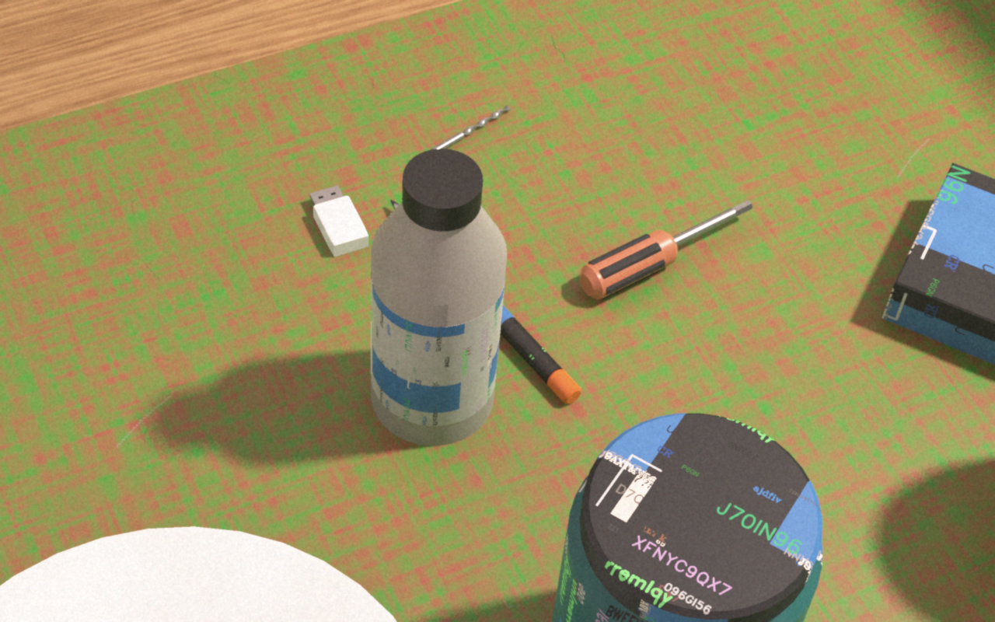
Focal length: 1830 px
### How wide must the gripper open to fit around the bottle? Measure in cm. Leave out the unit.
5.2

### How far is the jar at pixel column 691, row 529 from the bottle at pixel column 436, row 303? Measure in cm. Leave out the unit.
14.4

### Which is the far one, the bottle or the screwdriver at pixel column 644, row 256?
screwdriver

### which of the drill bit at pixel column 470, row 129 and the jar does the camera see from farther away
drill bit

